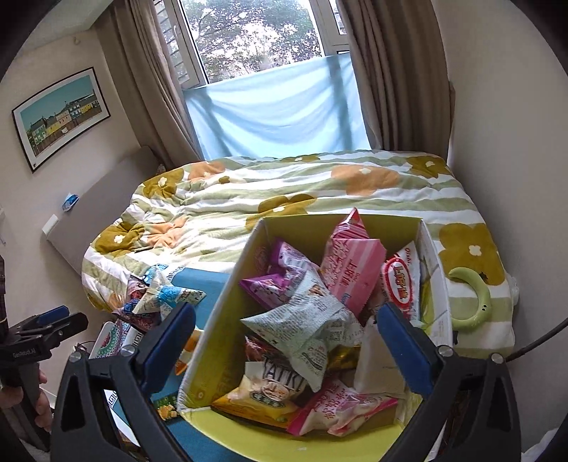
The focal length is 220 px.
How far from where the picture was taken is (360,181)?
882 millimetres

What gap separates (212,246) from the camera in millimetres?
858

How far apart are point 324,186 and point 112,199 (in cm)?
137.8

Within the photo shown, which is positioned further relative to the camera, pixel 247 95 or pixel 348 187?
pixel 247 95

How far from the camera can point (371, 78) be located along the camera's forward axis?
2.925ft

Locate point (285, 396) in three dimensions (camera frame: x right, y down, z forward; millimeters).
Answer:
(1, 169, 197)

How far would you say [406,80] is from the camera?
87.1 centimetres

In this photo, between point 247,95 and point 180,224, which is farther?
point 247,95

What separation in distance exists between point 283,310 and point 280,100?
4.863 feet

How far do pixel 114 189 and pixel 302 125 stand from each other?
4.645 feet

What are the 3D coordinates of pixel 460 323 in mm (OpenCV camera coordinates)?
(433, 201, 378)

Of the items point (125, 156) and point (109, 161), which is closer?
point (109, 161)

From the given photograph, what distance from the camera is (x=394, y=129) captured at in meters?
1.095

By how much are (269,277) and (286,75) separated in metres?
1.433

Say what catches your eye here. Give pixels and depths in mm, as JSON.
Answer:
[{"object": "pale green bag", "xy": [305, 323], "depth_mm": 216}, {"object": "pink bag", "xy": [351, 263], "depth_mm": 248}]

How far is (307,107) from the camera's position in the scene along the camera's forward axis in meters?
1.283

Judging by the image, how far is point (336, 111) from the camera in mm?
1268

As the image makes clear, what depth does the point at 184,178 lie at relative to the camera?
4.194ft
